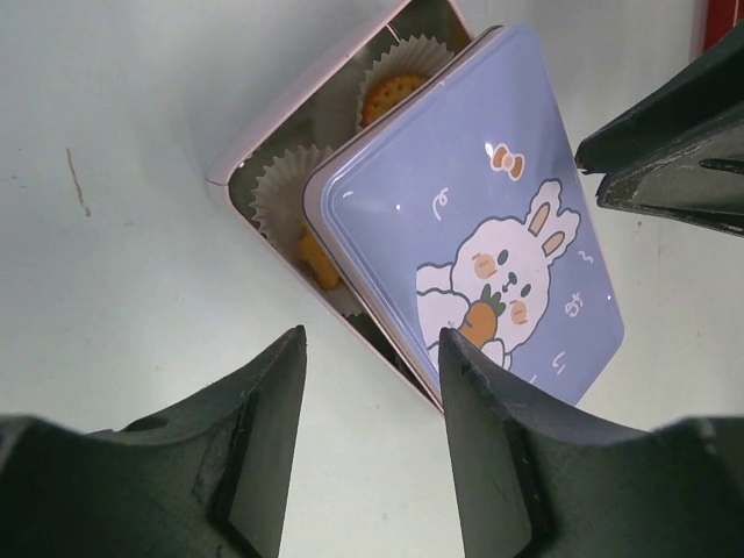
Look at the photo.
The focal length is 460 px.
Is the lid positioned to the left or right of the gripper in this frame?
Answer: Right.
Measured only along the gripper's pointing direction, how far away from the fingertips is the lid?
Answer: 5.2 centimeters.
